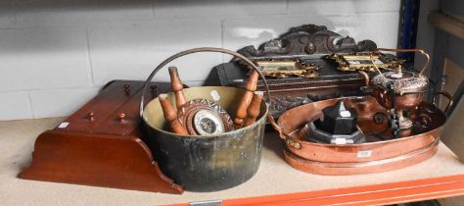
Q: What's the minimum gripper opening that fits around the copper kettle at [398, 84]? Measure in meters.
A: Approx. 0.168 meters
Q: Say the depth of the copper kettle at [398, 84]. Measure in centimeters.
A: Approx. 201.6 centimeters
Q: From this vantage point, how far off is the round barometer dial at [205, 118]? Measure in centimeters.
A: Approx. 198.2 centimeters
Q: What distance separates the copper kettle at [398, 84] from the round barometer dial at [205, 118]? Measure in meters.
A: Approx. 0.520 meters
